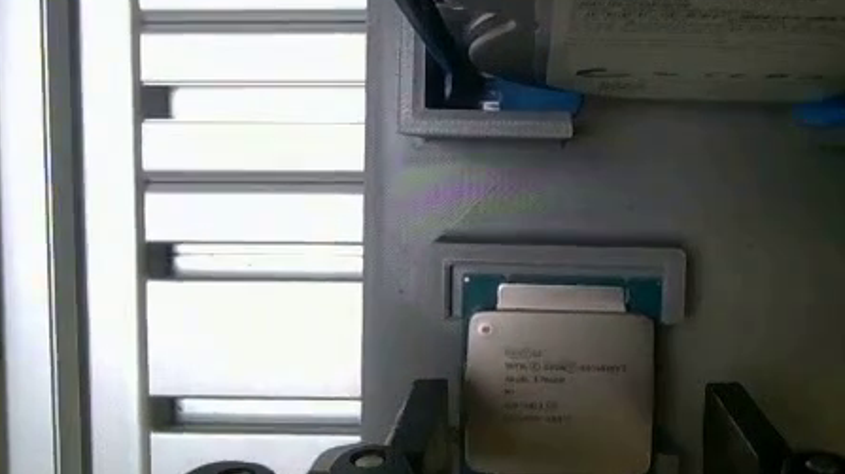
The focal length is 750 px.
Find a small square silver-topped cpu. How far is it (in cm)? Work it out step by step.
Location: (560, 382)
Endpoints: (464, 395), (653, 395)
Size in the image = 653 - 464 = 189 px
Real size: about 4.2 cm
Depth = focal length * real size / size in the image = 750 * 4.2 / 189 = 16.7 cm
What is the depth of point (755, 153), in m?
0.175
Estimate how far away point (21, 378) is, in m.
0.188
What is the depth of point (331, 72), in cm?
18.4
